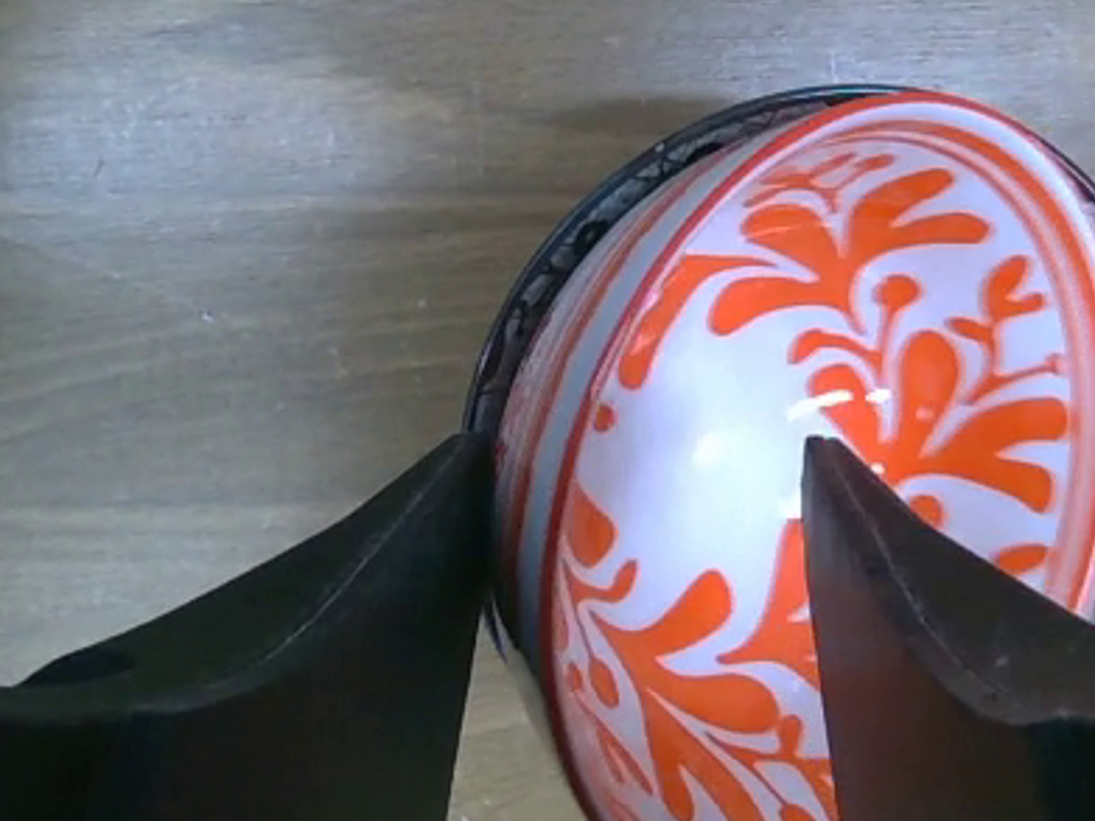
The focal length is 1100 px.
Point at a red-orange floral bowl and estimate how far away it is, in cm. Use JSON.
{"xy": [869, 267], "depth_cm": 16.1}
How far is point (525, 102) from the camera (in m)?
0.20
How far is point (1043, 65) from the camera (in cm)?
22.4
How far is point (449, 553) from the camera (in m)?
0.12
